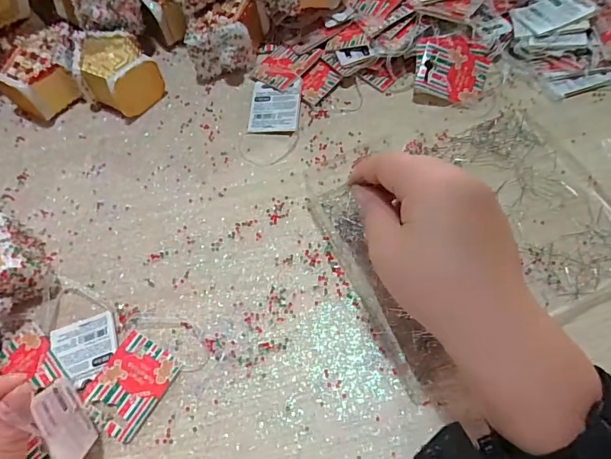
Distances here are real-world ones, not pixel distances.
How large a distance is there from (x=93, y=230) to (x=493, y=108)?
14.05 inches

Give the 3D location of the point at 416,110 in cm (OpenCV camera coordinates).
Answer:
(9.9, -10.7, 38.9)

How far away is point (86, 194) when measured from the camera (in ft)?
1.21

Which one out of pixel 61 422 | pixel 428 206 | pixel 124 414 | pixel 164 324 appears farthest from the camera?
pixel 164 324

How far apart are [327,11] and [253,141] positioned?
0.15m

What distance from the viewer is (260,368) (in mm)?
296

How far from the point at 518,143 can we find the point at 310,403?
0.27 m

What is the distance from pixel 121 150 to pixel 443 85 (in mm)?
292

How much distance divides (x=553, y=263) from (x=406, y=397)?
14.6 cm

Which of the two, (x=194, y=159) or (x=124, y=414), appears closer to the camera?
(x=124, y=414)

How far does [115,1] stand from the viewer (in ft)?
1.29

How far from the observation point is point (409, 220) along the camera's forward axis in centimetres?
22.0

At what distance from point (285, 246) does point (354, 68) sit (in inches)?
7.16

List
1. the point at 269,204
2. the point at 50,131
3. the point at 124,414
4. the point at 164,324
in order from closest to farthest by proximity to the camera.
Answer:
the point at 124,414, the point at 164,324, the point at 269,204, the point at 50,131

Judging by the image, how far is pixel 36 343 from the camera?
1.001 feet

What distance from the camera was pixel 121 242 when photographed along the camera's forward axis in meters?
0.35

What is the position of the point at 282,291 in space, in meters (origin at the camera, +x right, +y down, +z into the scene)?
(-0.017, 0.046, 0.319)

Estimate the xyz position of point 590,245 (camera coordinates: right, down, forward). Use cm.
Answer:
(20.9, 1.2, 31.9)

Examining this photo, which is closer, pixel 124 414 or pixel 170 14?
pixel 124 414

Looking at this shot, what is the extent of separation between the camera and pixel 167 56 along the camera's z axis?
0.44 meters

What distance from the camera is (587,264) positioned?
0.31m

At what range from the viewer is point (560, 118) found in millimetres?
375

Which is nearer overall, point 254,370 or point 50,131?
point 254,370
